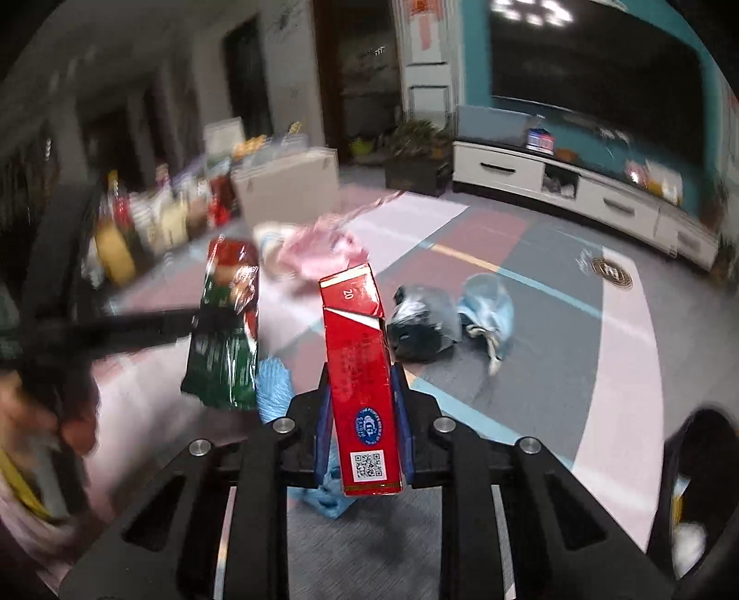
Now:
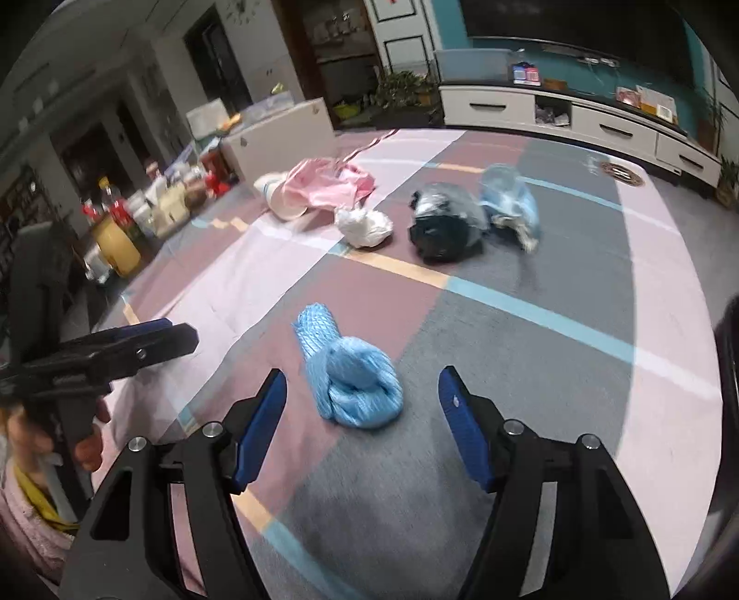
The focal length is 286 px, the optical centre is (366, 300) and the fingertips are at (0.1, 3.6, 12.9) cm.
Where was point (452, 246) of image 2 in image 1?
[423, 351]
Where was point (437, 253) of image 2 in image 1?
[408, 354]
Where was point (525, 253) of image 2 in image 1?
[490, 366]
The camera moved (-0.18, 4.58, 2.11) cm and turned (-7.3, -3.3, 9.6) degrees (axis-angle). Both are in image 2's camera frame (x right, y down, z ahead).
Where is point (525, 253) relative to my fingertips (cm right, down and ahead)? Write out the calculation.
Same point in image 1: (490, 366)
Lens distortion: too large to triangulate
Estimated depth ~ 21.3 cm
Right of the camera ~ 13.5 cm
Down from the camera ~ -4.0 cm
From the fingertips = (right, down, depth) - fingertips = (13.5, -4.0, 21.3) - (0.1, 3.6, 12.9) = (13.4, -7.6, 8.4) cm
If I closed now, would that point be between the fingertips? no
